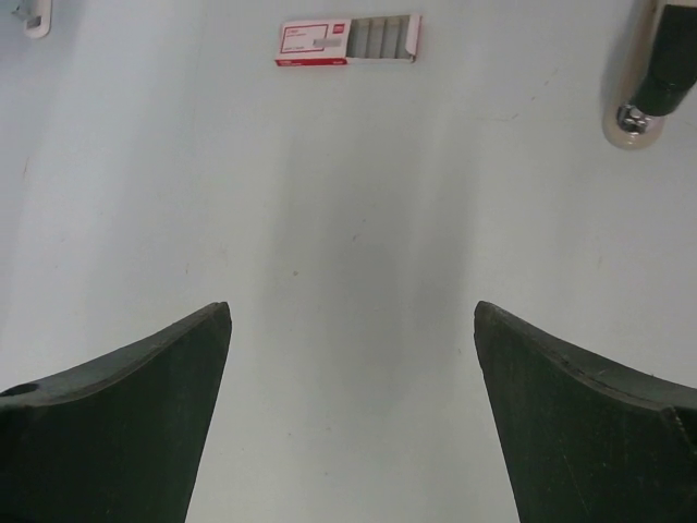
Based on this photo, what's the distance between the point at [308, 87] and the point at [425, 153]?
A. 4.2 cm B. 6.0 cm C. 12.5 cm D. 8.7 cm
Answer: C. 12.5 cm
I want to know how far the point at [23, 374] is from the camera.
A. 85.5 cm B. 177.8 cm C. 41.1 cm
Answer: C. 41.1 cm
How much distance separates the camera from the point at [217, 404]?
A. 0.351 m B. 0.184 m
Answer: A. 0.351 m
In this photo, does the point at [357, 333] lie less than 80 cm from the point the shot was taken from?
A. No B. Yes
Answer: B. Yes
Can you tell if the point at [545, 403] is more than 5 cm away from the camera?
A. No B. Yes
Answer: B. Yes
